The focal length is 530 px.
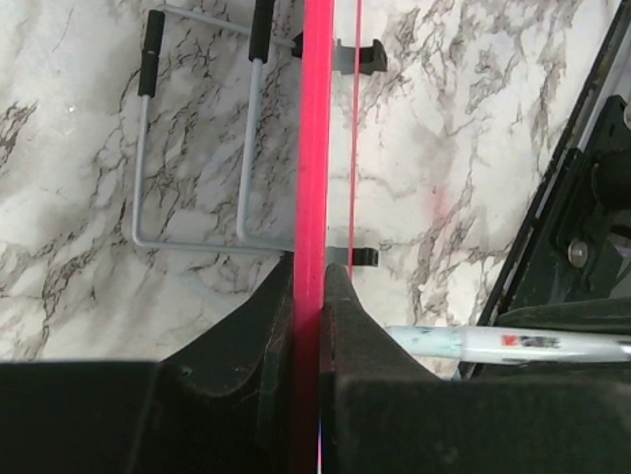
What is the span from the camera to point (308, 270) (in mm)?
111

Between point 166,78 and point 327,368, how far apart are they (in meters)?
0.302

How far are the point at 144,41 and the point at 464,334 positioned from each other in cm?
27.8

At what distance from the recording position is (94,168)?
0.320 metres

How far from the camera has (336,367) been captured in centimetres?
8.0

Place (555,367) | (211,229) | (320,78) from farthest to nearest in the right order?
(211,229)
(555,367)
(320,78)

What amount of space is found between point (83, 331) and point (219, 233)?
10.1cm

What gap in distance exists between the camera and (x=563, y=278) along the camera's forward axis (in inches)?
20.96

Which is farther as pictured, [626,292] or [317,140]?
[626,292]

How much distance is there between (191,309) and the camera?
35.0 centimetres

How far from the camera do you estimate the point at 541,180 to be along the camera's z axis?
1.704ft

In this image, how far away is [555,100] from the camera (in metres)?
0.530

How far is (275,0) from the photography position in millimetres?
376

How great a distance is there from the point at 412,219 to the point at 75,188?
0.255 meters

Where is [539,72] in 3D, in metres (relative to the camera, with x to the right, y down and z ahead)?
(0.224, -0.164, 0.517)

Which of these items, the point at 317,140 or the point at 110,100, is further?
the point at 110,100

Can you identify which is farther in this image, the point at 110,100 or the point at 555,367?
the point at 110,100

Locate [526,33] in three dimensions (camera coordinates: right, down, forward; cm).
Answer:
(20.9, -20.1, 50.8)

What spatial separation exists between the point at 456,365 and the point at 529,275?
0.121 m

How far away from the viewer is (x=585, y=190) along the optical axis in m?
0.538

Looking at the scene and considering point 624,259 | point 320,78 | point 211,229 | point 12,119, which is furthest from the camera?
point 624,259

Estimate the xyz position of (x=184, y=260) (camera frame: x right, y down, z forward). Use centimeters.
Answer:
(-8.5, 1.5, 34.7)

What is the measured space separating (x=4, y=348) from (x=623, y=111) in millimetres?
617
